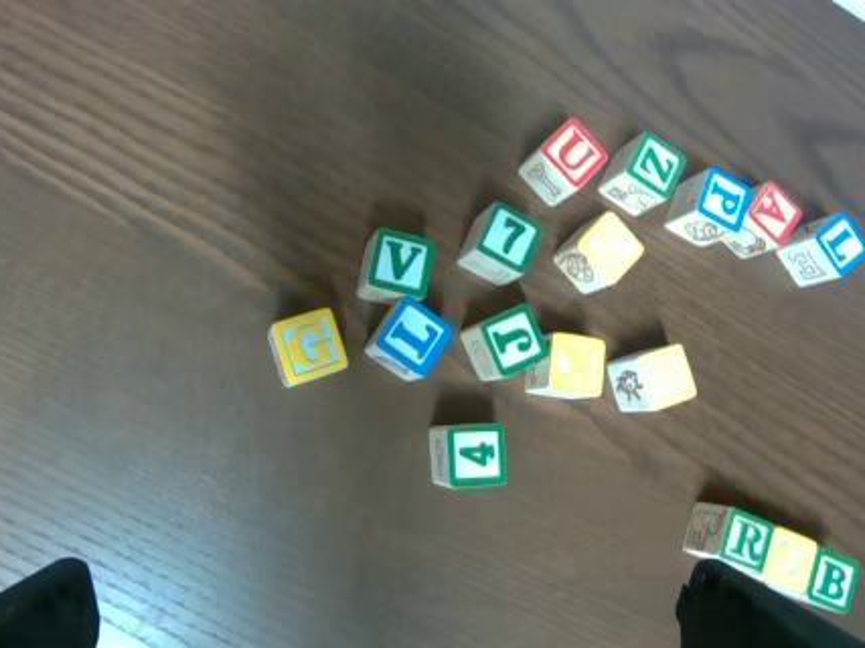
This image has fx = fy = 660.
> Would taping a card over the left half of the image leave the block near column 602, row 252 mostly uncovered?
Yes
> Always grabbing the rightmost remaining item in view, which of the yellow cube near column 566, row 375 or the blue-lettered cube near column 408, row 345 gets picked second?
The blue-lettered cube
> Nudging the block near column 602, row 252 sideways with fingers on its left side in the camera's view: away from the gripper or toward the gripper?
Away from the gripper
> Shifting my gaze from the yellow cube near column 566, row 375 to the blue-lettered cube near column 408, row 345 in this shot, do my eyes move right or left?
Left
